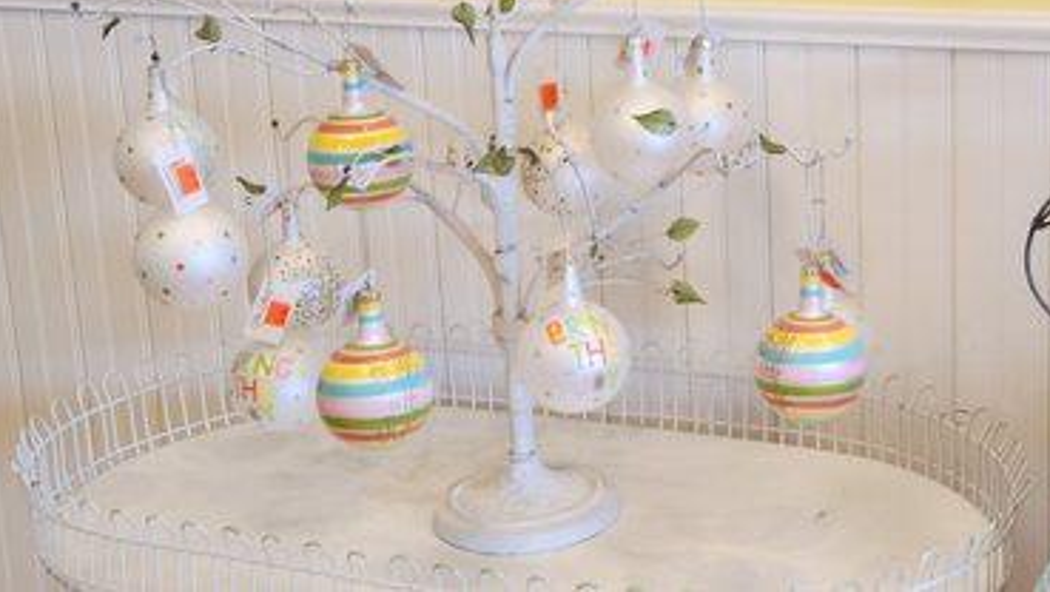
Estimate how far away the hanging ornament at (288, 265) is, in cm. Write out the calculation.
Endpoints: (290, 206), (278, 342)
Real size ~ 10.7 cm
Apparent size = sqrt((290 - 278)**2 + (342 - 206)**2) = 137 px
Focal length ~ 1840 px
Depth = focal length * real size / apparent size = 1840 * 10.7 / 137 = 143.7 cm
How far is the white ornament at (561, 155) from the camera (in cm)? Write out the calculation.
Endpoints: (537, 86), (598, 206)
Real size ~ 10.8 cm
Apparent size = sqrt((598 - 537)**2 + (206 - 86)**2) = 135 px
Depth = focal length * real size / apparent size = 1840 * 10.8 / 135 = 147.2 cm
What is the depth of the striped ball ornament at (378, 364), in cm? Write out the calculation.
Endpoints: (371, 290), (371, 445)
Real size ~ 11.7 cm
Apparent size = 445 - 290 = 155 px
Depth = focal length * real size / apparent size = 1840 * 11.7 / 155 = 138.9 cm
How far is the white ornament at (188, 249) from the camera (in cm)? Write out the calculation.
Endpoints: (133, 255), (244, 255)
Real size ~ 8.7 cm
Apparent size = 244 - 133 = 111 px
Depth = focal length * real size / apparent size = 1840 * 8.7 / 111 = 144.2 cm
